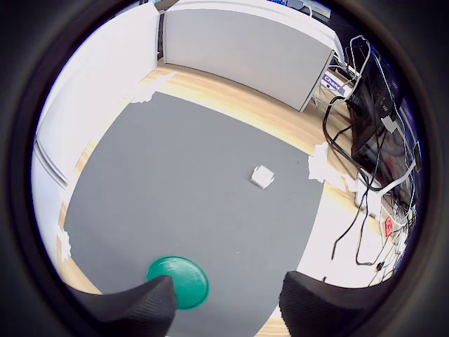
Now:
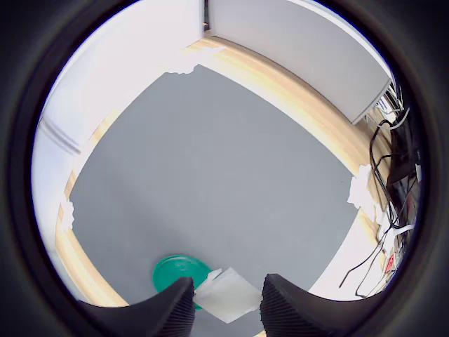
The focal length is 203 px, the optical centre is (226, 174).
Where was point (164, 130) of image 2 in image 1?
[136, 151]
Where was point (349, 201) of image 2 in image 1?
[310, 177]
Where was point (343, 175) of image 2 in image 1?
[298, 157]
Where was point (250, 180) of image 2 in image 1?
[213, 177]
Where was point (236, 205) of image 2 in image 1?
[206, 200]
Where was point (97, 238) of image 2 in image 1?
[96, 255]
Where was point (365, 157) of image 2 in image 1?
[320, 137]
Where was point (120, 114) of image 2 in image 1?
[97, 144]
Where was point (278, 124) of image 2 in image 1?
[229, 128]
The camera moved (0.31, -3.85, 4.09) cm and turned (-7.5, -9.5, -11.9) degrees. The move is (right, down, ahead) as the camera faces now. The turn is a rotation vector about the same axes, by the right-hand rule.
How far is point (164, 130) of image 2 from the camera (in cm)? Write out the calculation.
In image 1: (136, 151)
Lens distortion: too large to triangulate
Depth ≈ 25.6 cm
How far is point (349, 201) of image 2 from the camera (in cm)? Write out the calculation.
In image 1: (310, 177)
Lens distortion: too large to triangulate
Depth ≈ 23.4 cm
